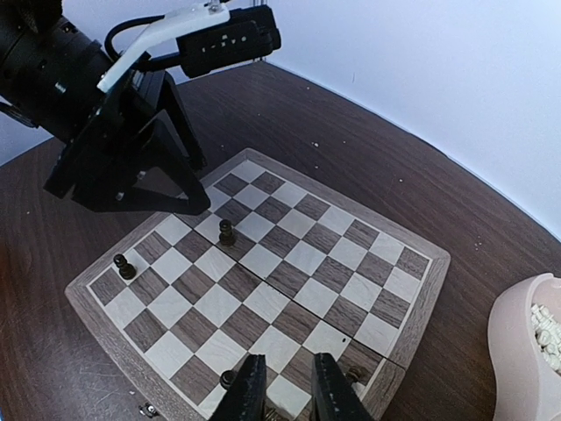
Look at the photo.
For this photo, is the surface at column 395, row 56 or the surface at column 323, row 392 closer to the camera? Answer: The surface at column 323, row 392.
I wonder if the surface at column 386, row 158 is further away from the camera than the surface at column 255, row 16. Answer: Yep.
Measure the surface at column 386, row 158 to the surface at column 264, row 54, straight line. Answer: 35 cm.
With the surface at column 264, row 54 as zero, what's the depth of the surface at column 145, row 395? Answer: 4 cm.
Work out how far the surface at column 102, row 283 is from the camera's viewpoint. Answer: 24 cm.
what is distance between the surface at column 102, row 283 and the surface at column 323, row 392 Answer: 25 cm.
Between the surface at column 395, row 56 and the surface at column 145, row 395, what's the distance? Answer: 60 cm.
